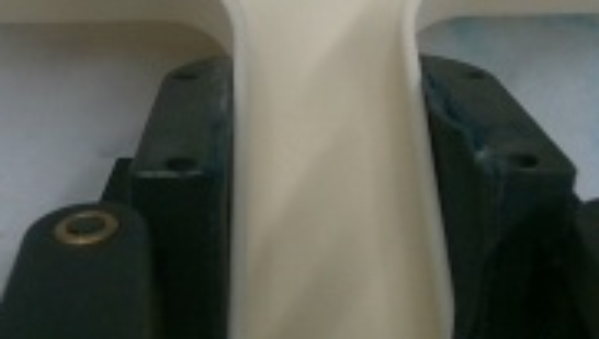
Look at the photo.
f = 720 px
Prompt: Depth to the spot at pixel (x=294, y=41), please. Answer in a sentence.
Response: The distance from the camera to the spot at pixel (x=294, y=41) is 0.111 m.

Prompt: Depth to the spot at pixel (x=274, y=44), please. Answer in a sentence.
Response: The distance from the camera to the spot at pixel (x=274, y=44) is 0.111 m.

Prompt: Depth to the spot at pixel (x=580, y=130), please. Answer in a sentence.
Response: The distance from the camera to the spot at pixel (x=580, y=130) is 0.139 m.

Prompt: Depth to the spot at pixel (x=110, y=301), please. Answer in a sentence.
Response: The distance from the camera to the spot at pixel (x=110, y=301) is 0.062 m.

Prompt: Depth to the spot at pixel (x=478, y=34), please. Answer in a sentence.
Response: The distance from the camera to the spot at pixel (x=478, y=34) is 0.141 m.

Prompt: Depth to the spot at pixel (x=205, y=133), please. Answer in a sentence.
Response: The distance from the camera to the spot at pixel (x=205, y=133) is 0.083 m.

